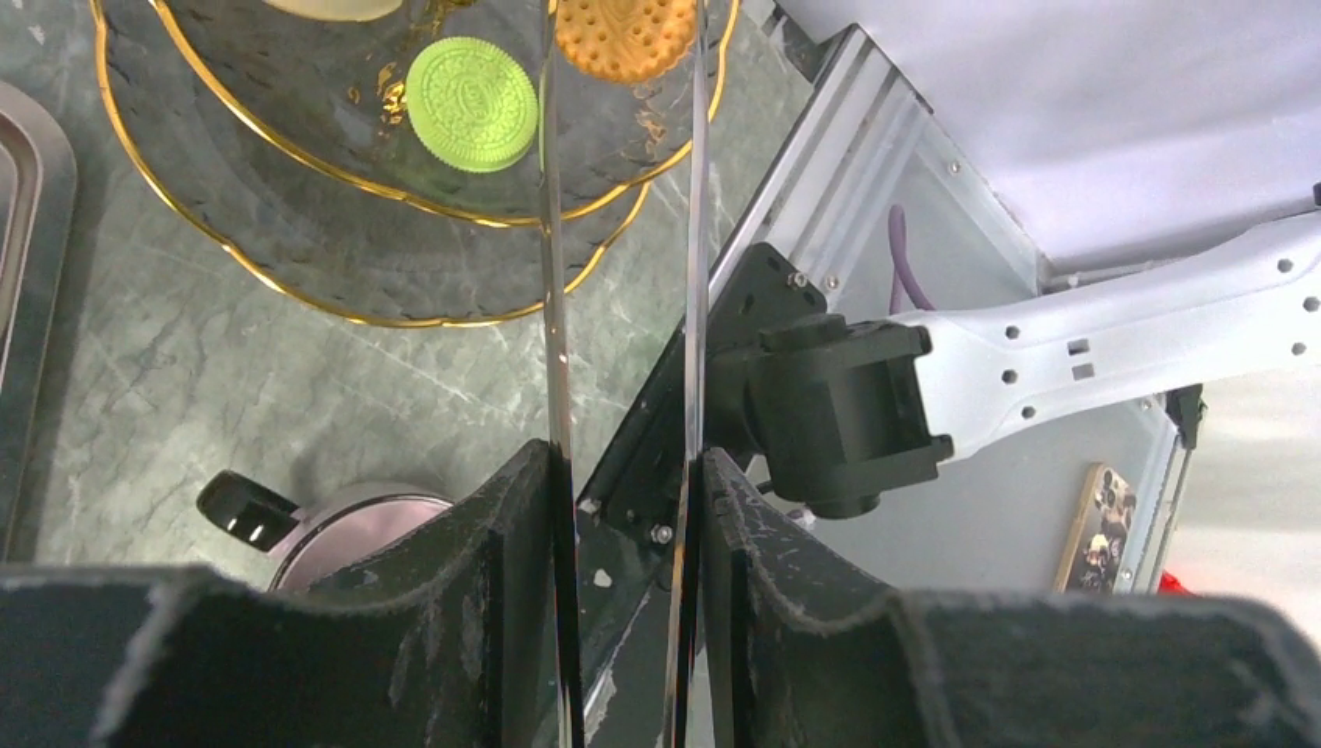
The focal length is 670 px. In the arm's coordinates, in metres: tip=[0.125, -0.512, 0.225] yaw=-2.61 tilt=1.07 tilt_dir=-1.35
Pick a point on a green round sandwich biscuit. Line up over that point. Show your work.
Green round sandwich biscuit: pixel (469, 92)
Spot straight below the gripper: (436, 449)
Gap right in the image ≈ -0.020 m (as if seen from straight overhead; perspective puts the point's pixel right of the landing spot)
Gap up in the image ≈ 0.121 m
Image right, in the arm's axes = (cos(yaw), sin(yaw)) = (cos(-2.61), sin(-2.61)) = (-0.862, -0.507)
Image up, in the arm's axes = (-sin(yaw), cos(yaw)) = (0.507, -0.862)
Move = gap right * image right + gap up * image up = -0.020 * (-0.862, -0.507) + 0.121 * (0.507, -0.862) = (0.079, -0.094) m
Target = tip + move = (0.125, -0.512) + (0.079, -0.094) = (0.204, -0.606) m
Length of the move = sqrt(0.079^2 + (-0.094)^2) = 0.123 m
Lined up before the move (within 0.02 m)? 0.123 >= 0.02, so no
